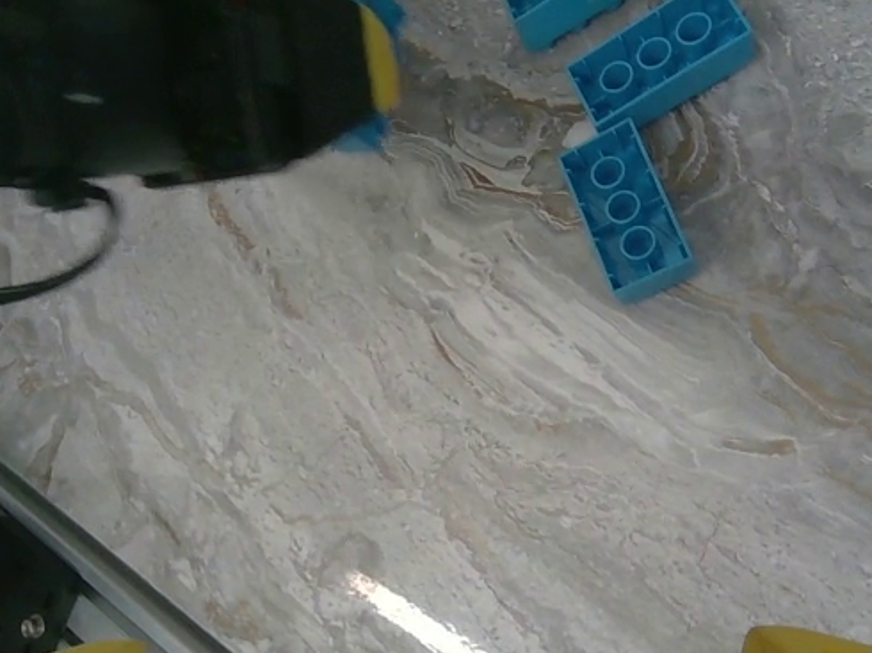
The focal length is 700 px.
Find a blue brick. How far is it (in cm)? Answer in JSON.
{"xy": [693, 41], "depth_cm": 26.3}
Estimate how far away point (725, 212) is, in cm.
27.1
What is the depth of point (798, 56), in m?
0.27
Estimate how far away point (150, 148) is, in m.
0.21
